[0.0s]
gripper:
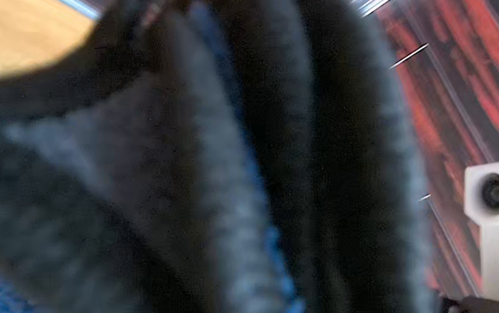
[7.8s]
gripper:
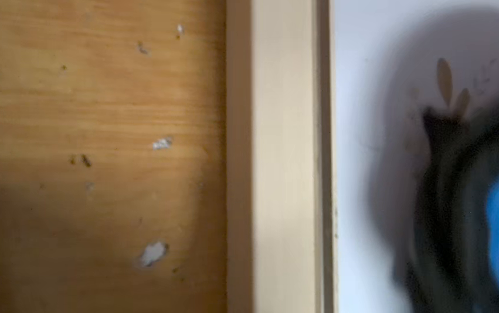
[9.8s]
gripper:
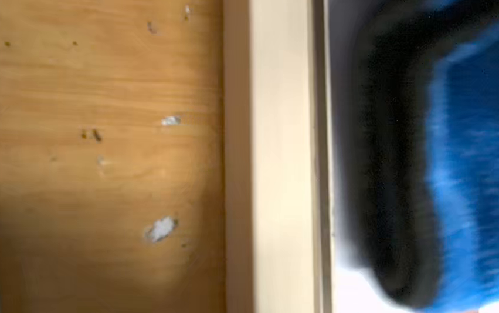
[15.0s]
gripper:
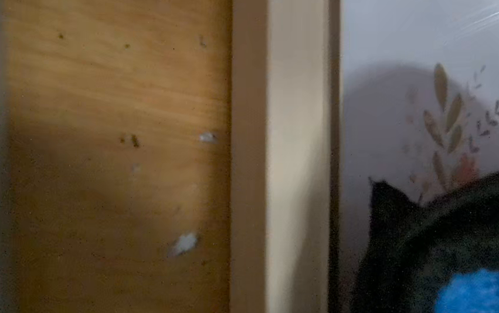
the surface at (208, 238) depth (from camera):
0.096 m.
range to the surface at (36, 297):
0.081 m.
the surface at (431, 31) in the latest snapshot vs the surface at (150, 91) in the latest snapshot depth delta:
0.033 m.
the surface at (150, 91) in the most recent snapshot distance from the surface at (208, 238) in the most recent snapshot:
0.035 m.
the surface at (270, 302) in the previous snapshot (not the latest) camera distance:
0.081 m.
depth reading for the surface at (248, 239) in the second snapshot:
0.085 m.
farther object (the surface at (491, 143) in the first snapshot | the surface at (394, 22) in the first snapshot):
The surface at (394, 22) in the first snapshot.
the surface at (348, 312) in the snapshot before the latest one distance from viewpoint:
0.100 m.
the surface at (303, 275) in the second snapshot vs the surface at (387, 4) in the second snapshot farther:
The surface at (387, 4) in the second snapshot.
